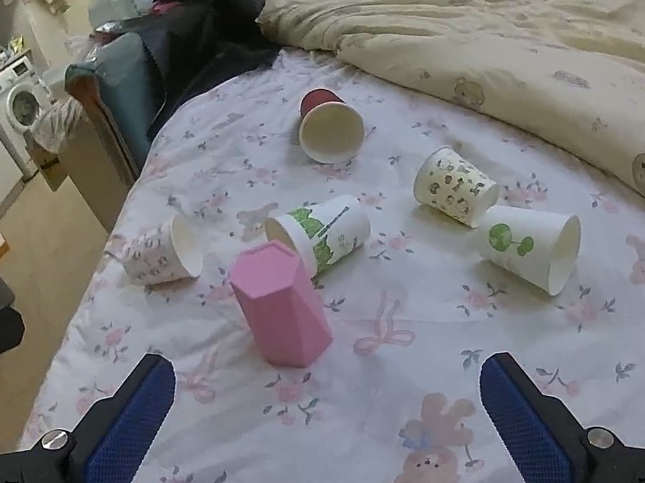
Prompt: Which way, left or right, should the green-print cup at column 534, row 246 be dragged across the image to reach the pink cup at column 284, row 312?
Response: left

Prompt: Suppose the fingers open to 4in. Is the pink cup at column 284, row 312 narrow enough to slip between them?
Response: Yes

